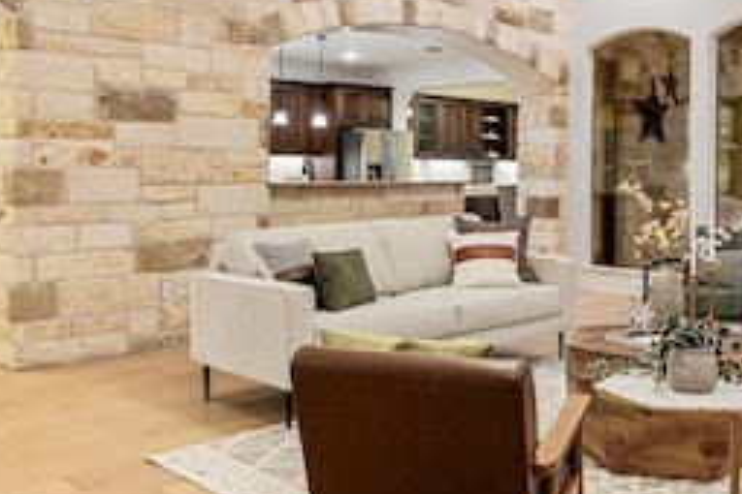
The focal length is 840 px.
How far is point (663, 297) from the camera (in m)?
4.543
